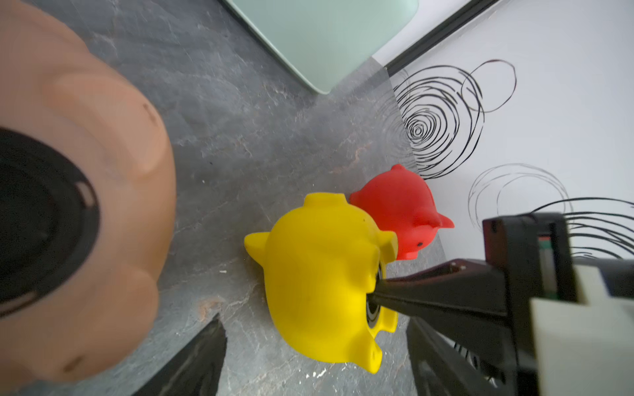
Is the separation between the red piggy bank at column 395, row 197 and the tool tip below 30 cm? Yes
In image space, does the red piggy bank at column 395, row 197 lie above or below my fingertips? Above
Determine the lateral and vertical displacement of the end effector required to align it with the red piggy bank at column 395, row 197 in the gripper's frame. Right 10.4 cm / down 3.9 cm
